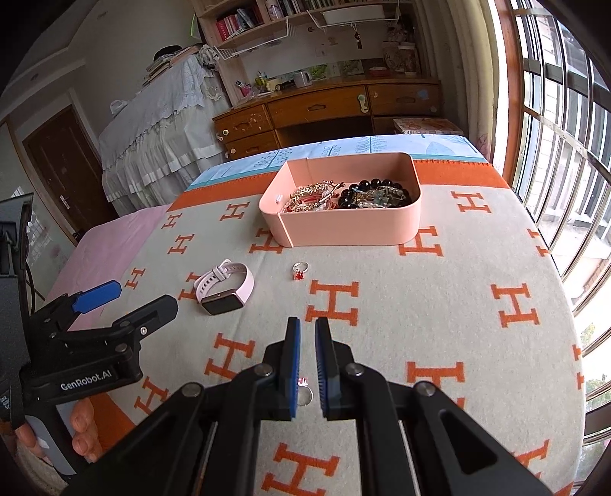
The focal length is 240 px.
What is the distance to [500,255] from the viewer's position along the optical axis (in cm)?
17.8

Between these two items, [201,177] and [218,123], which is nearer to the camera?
[201,177]

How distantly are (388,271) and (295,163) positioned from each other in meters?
0.21

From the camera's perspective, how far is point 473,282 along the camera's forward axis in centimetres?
17.3

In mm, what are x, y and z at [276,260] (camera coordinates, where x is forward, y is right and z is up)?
(259, -34, 2)

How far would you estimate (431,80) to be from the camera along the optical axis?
666 mm

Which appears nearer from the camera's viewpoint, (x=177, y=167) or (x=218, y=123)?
(x=218, y=123)

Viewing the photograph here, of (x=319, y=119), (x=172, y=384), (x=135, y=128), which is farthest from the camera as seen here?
(x=135, y=128)

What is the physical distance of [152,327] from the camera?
11.9 cm

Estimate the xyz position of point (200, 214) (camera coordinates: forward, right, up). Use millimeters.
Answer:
(392, -195, 88)

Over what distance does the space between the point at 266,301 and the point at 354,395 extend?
0.16 metres

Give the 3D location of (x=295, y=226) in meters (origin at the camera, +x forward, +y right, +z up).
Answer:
(0.239, -0.011, 0.038)

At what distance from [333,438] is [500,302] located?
0.18 metres

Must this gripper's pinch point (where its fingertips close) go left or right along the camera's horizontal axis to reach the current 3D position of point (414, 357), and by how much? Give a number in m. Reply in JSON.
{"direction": "right", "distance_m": 0.079}

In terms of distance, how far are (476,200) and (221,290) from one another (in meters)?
0.34

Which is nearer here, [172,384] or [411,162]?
[172,384]

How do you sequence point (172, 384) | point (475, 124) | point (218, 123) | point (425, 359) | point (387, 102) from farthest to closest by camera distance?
point (218, 123)
point (387, 102)
point (475, 124)
point (172, 384)
point (425, 359)

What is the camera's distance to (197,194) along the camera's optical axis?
468 millimetres

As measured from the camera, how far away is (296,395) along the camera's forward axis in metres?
0.07

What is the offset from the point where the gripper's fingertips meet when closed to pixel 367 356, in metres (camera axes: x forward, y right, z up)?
(0.034, 0.045, -0.035)

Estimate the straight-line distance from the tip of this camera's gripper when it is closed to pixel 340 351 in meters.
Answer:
0.04

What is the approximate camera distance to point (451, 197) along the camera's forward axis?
0.25m

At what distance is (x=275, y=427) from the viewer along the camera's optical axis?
14.3 cm

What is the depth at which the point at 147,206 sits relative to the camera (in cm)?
152.2

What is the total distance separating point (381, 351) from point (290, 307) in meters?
0.09

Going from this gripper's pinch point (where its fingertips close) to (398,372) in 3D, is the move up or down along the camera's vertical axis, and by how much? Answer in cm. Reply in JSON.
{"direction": "down", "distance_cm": 4.4}

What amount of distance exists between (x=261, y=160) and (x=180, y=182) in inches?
45.94
